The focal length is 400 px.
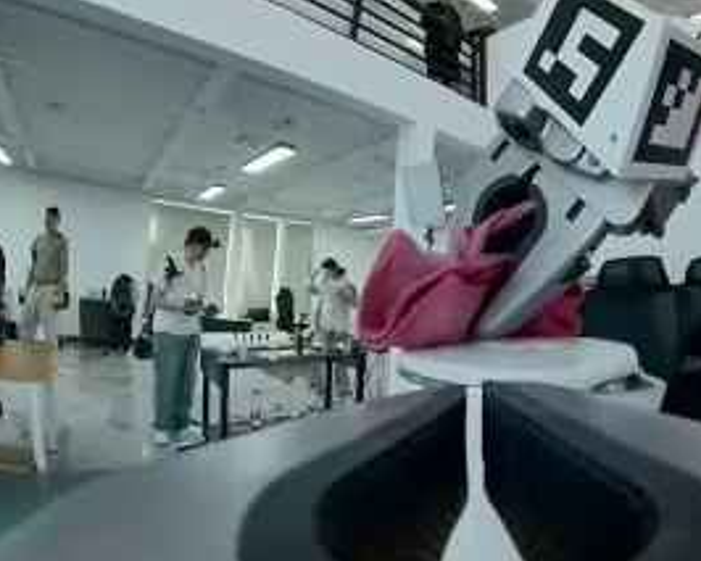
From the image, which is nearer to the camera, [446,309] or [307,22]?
[446,309]

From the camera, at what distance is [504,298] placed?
21.8 cm

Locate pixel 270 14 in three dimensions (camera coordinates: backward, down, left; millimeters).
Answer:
(-2347, -1713, 634)

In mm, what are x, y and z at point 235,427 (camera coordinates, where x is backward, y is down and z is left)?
(-2832, 1007, 798)

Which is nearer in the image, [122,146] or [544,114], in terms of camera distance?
[544,114]

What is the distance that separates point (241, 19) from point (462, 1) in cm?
464.0

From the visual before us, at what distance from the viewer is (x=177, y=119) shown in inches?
154.34

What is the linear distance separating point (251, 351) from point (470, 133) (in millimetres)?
2648

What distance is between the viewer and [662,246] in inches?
89.30

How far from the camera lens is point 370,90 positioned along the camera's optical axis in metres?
2.828

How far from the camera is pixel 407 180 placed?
2503 millimetres

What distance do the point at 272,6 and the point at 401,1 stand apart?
1479mm

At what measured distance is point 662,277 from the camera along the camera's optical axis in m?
1.451

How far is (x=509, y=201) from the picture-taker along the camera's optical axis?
0.232 m

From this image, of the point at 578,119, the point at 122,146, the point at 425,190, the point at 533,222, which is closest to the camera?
the point at 578,119

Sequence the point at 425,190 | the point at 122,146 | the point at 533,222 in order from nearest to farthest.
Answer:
the point at 533,222
the point at 425,190
the point at 122,146

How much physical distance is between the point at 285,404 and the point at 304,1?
10.017ft

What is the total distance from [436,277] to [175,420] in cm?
368.3

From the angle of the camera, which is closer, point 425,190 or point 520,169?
point 520,169

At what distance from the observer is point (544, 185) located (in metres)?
0.198

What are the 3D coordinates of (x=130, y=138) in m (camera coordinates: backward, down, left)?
(-4.504, -1.530, 2.671)

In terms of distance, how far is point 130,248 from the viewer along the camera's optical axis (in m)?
6.801

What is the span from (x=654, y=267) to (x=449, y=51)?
3.192m
